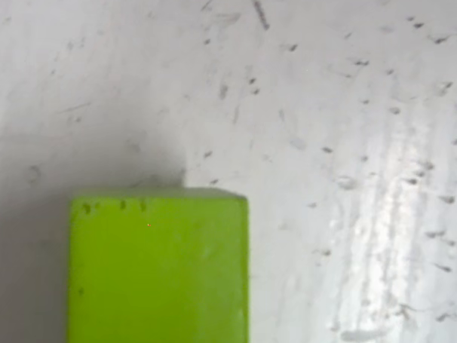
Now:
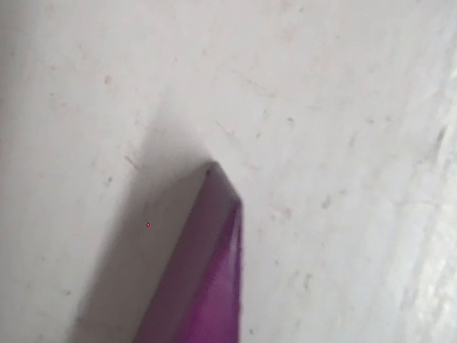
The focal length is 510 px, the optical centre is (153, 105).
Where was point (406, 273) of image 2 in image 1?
out of view
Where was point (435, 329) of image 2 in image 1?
out of view
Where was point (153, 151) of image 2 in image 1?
out of view
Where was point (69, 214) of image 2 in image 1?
out of view
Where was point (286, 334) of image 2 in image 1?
out of view
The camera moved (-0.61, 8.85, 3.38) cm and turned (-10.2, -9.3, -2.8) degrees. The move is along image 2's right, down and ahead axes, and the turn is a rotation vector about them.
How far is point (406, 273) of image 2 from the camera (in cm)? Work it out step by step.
In image 1: out of view, so can't triangulate
Depth by eye ≈ 9.5 cm
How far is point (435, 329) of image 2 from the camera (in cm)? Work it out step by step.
In image 1: out of view, so can't triangulate
Depth by eye ≈ 9.5 cm
